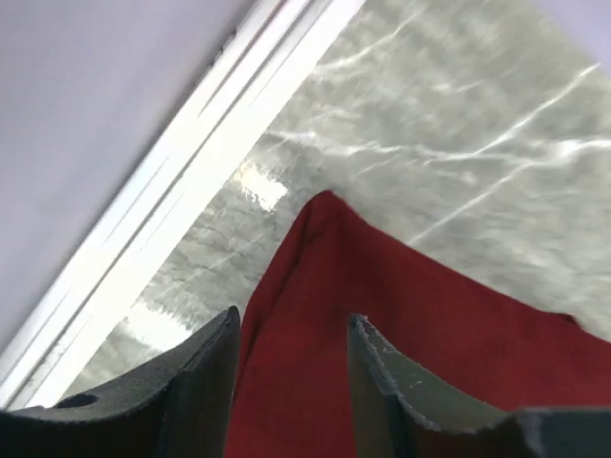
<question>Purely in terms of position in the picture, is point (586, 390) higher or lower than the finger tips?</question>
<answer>lower</answer>
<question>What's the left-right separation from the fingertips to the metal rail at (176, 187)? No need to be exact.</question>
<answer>left: 7 cm</answer>
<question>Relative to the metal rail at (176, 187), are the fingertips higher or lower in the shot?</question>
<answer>lower</answer>
